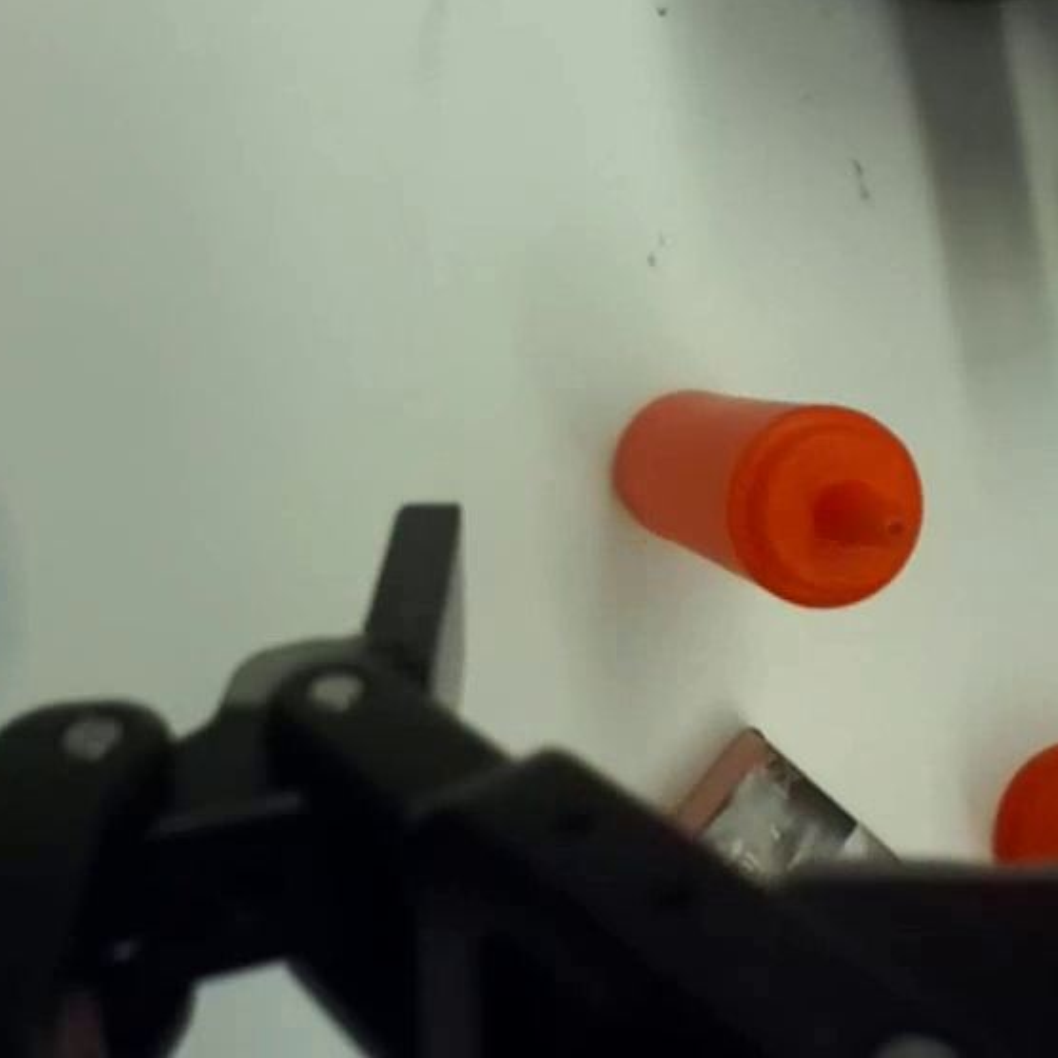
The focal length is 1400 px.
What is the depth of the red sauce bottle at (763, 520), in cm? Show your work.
Real size ≈ 3.2 cm
Endpoints: (757, 585), (776, 404)
Size in the image = √((776 - 757)² + (585 - 404)²) = 182 px
Distance from the camera = focal length · real size / size in the image = 1400 · 3.2 / 182 = 24.6 cm
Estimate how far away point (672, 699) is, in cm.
32.1
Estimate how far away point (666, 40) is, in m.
0.325
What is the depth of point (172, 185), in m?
0.307
